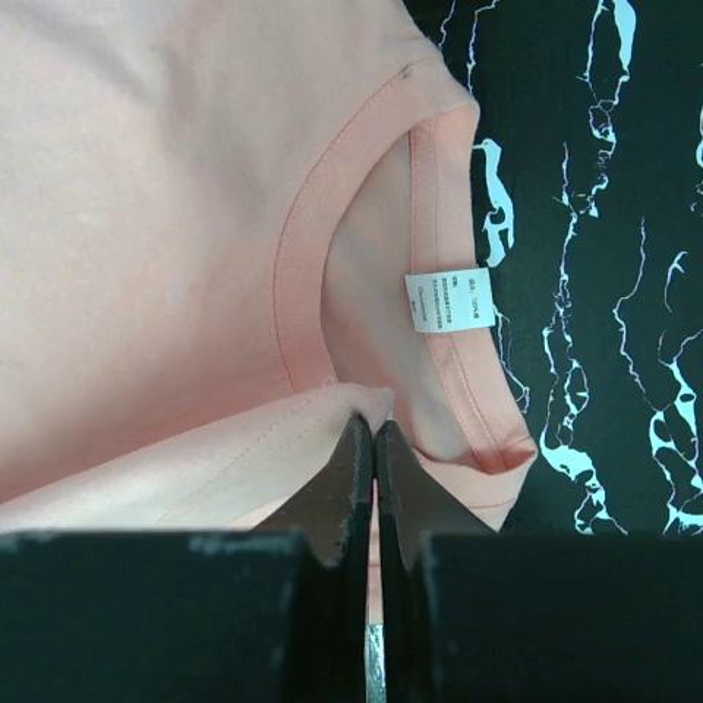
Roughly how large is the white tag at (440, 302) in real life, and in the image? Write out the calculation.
True size ≈ 3.4 cm
Edges: (411, 305), (491, 297)
Size in pixels = sqrt((491 - 411)^2 + (305 - 297)^2) = 80 px
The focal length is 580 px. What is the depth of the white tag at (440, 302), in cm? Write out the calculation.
Distance = focal length * true size / size in pixels = 580 * 3.4 / 80 = 24.6 cm
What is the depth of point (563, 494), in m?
0.285
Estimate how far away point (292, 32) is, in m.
0.215
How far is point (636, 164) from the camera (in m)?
0.242
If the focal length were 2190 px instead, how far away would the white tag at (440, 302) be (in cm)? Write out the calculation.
Distance = focal length * true size / size in pixels = 2190 * 3.4 / 80 = 93.1 cm
